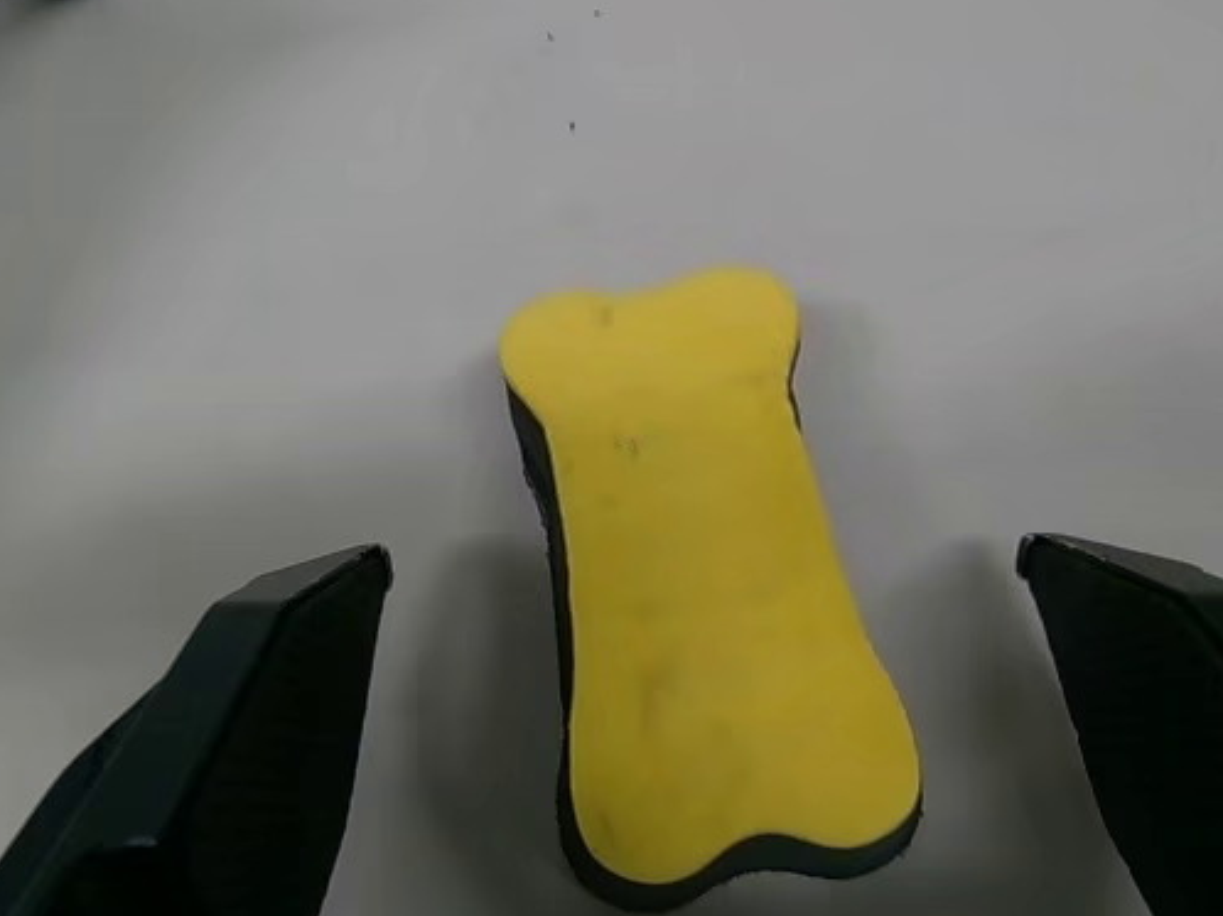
The eraser measures 2.9 cm across.
The camera sees the eraser at a depth of 9.7 cm.
